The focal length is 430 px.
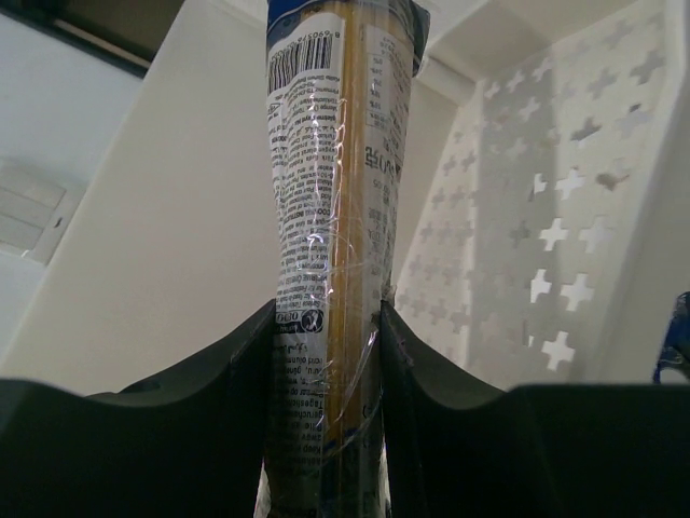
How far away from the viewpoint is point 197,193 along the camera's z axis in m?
0.431

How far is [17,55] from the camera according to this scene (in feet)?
1.409

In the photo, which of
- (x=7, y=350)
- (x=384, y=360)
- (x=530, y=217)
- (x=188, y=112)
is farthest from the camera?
(x=188, y=112)

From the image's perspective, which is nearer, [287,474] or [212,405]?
[212,405]

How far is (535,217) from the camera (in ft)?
0.664

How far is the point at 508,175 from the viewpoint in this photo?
0.233 meters

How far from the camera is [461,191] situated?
270 millimetres

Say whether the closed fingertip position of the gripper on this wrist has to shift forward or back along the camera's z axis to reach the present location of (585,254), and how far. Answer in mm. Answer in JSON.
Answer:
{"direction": "forward", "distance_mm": 20}

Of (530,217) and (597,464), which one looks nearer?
(597,464)

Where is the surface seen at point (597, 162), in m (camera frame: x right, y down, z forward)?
(0.108, -0.043, 0.179)

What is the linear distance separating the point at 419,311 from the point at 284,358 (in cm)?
15.2

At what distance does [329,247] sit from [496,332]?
0.105 meters

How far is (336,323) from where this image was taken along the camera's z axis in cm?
13.0

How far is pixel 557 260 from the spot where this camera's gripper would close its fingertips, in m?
0.104

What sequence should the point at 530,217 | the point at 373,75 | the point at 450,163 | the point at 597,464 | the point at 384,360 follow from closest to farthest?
1. the point at 597,464
2. the point at 384,360
3. the point at 373,75
4. the point at 530,217
5. the point at 450,163

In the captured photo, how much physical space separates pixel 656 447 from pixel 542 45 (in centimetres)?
26.1

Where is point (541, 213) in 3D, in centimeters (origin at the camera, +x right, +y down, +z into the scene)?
(9.3, -2.4, 20.0)

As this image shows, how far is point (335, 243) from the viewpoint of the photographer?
0.451ft

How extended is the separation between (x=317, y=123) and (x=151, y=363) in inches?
11.83

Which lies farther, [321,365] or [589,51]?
[589,51]

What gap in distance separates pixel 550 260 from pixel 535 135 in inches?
3.06

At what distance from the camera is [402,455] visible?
0.083 metres

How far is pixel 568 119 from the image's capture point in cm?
20.5

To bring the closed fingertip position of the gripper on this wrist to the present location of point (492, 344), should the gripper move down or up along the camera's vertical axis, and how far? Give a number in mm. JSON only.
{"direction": "down", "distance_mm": 22}

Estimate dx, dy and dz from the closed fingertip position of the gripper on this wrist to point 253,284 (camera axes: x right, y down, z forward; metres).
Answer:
(-0.086, 0.005, 0.278)

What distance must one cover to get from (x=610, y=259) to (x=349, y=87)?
0.108 metres

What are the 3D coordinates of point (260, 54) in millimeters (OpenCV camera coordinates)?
(-104, -255, 515)
